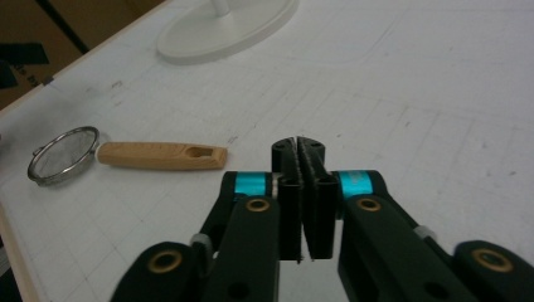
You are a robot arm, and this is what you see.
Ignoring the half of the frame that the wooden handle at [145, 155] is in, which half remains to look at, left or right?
right
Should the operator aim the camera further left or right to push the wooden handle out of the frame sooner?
right
